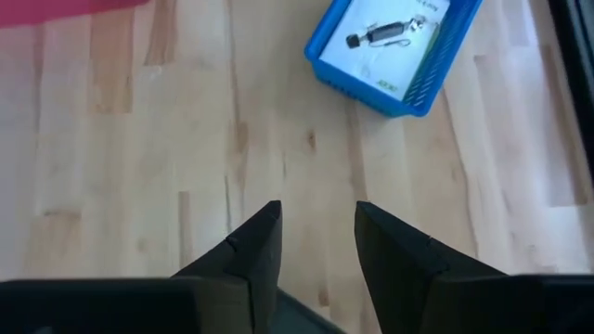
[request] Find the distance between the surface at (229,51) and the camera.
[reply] Approximately 12.0 inches.
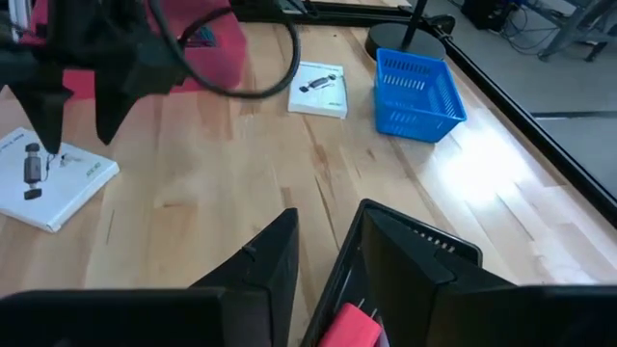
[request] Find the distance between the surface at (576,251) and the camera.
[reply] Approximately 13.9 inches.
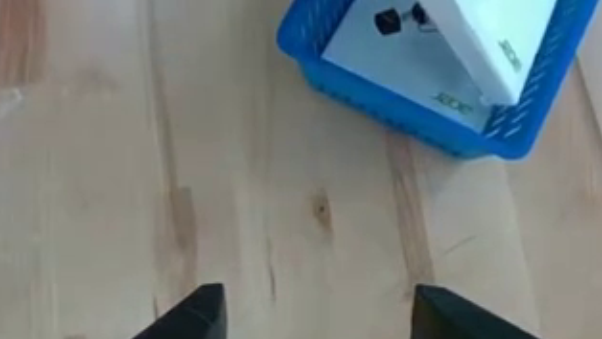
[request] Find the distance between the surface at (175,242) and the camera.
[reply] Approximately 11.6 inches.
